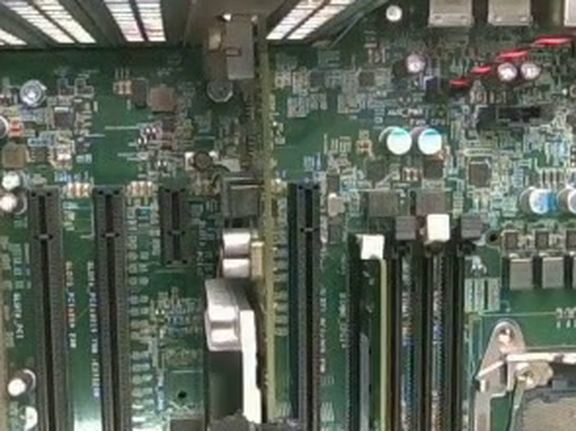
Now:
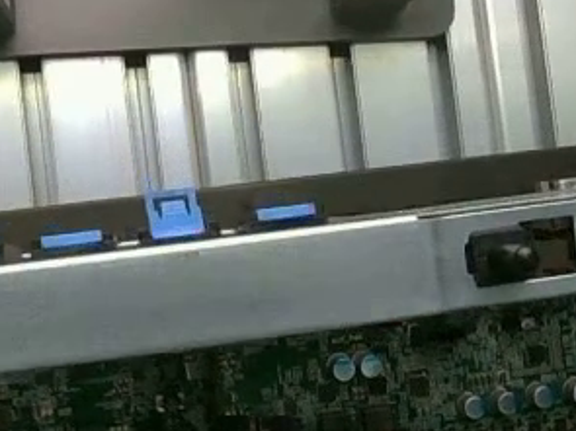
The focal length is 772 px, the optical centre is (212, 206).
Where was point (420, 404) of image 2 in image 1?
[478, 195]
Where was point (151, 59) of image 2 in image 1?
out of view
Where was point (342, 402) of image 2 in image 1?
[392, 182]
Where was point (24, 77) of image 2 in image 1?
out of view
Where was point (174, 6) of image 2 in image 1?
out of view
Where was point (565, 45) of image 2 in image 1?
out of view
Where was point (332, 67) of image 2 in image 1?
out of view
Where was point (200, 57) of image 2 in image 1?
out of view
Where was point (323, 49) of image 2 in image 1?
out of view
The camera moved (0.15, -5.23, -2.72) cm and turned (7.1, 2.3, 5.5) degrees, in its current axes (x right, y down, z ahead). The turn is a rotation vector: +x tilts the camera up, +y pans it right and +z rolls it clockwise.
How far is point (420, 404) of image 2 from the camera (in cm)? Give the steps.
In image 1: (478, 195)
Lens distortion: small
Without the rotation = (478, 195) rotated by (-7.1, -2.3, -5.5) degrees = (447, 267)
Shift in y = 267 − 404 = -137 px
Pixels from centre = 267 − 206 = 61 px
Depth = (focal length × move down − pixels from centre × move ahead) / shift = (772 × (-5.23) − 61 × (-2.72)) / (-137) = (-4037.56 − (-165.92)) / (-137) = -3871.64 / (-137) = 28.3 cm
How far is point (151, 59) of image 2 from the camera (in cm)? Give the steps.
In image 1: out of view, so can't triangulate
Estimated depth ≈ 29.4 cm
